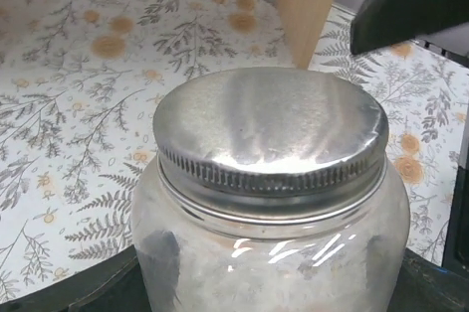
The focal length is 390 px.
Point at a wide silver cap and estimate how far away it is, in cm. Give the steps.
Position in the image: (260, 141)
Edge pixels: (156, 142), (386, 142)
Span in pixels = 386 - 156 = 230 px
True span ≈ 4.7 cm
Depth = focal length × true span / span in pixels = 390 × 4.7 / 230 = 8.0 cm
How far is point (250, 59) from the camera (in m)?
0.518
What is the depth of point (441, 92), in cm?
56.5
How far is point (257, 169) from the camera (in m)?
0.069
